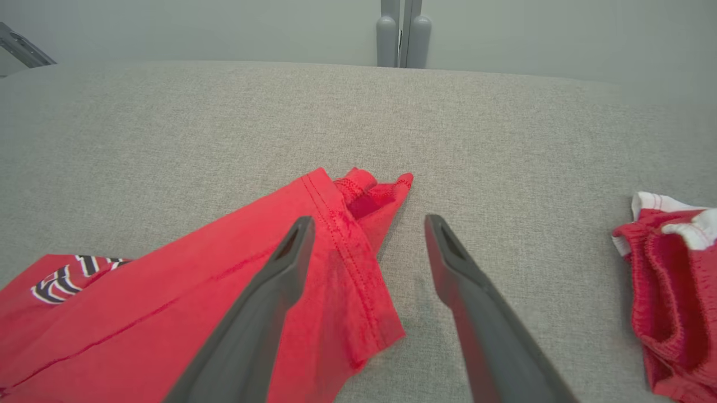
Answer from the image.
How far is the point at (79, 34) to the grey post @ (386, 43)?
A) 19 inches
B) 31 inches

B

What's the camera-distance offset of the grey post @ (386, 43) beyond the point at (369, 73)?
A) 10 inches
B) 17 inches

A

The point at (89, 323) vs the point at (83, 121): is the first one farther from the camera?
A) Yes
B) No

B

